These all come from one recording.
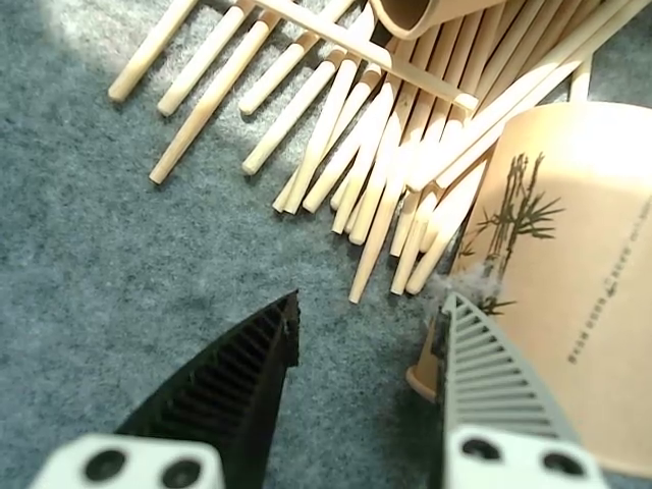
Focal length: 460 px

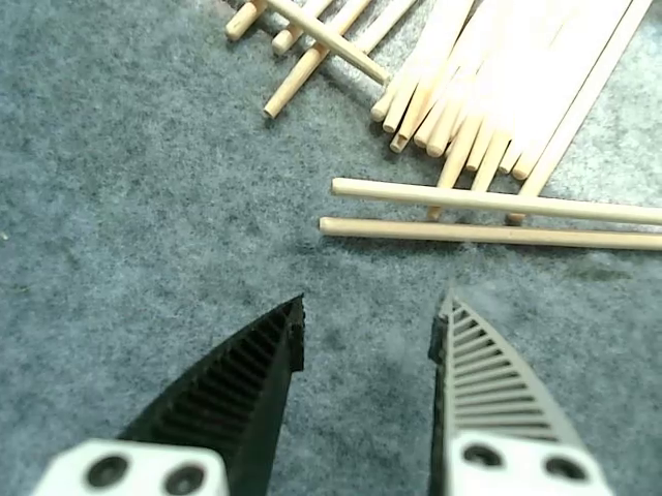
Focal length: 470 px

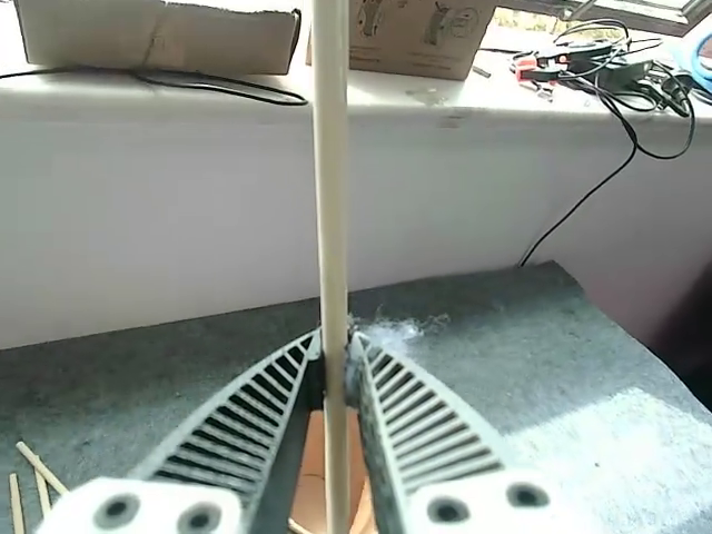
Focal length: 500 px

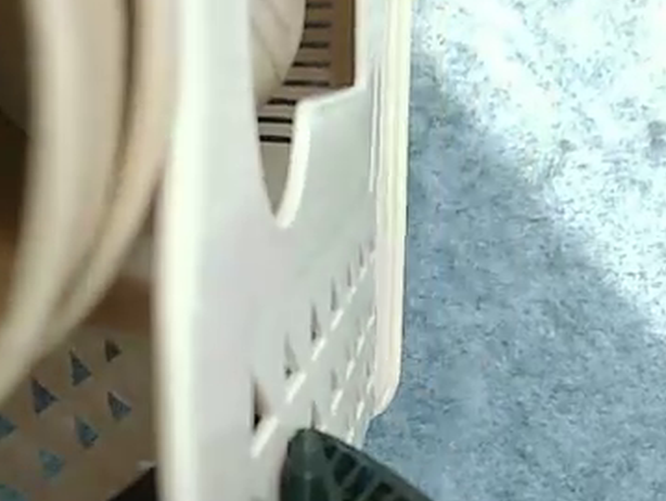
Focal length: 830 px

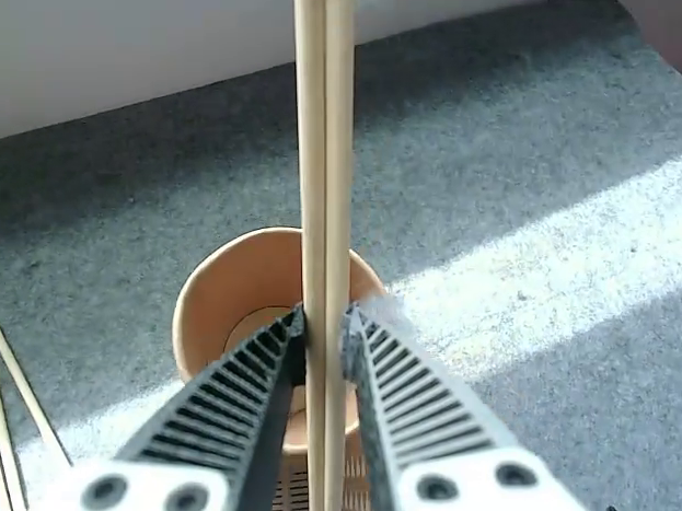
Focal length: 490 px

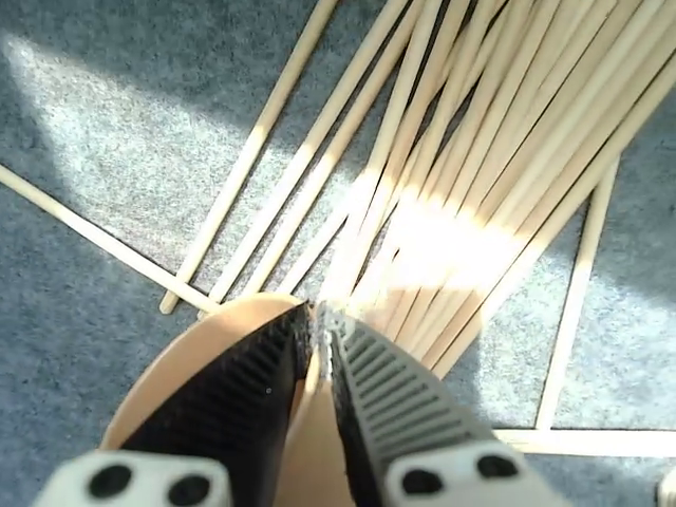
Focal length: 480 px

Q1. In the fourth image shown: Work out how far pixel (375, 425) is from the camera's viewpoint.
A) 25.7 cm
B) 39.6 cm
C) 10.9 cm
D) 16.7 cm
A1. A

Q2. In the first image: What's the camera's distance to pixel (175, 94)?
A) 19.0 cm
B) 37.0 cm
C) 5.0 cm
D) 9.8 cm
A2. A

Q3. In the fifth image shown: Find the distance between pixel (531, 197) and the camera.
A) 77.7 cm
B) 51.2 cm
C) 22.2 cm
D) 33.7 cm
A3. B

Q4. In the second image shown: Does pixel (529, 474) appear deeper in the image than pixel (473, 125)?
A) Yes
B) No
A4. B

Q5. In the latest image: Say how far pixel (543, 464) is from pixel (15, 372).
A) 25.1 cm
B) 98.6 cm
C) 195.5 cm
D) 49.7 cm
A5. A

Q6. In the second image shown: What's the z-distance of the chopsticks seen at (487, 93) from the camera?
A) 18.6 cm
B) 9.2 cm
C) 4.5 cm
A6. A

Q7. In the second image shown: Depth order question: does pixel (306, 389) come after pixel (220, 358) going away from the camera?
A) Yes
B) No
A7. A

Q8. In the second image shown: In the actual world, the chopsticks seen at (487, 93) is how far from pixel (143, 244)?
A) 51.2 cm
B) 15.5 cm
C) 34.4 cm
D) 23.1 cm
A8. B

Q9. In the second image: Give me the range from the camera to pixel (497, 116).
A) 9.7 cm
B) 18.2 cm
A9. B

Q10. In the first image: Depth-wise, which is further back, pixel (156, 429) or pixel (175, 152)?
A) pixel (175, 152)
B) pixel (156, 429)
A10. A

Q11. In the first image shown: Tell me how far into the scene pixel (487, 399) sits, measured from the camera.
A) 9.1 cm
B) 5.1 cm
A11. A

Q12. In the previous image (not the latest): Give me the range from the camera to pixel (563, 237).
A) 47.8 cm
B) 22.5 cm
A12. A

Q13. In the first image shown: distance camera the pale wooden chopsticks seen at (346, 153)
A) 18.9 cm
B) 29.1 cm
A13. A

